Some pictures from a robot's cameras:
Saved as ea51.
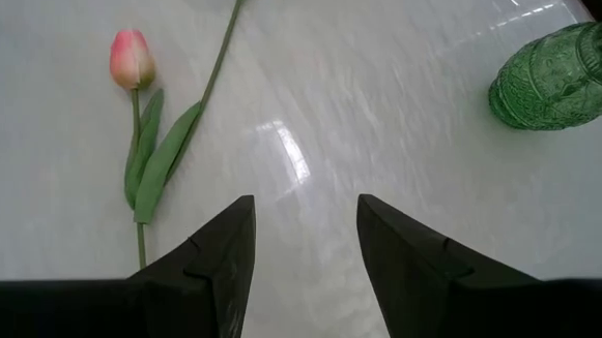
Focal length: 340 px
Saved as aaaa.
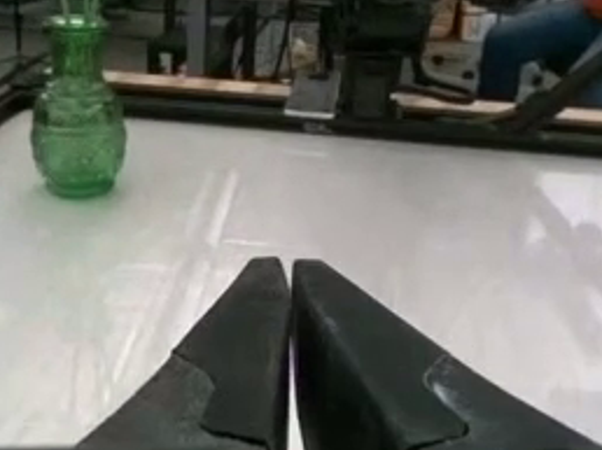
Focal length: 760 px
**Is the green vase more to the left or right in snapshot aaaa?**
left

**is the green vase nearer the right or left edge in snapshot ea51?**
right

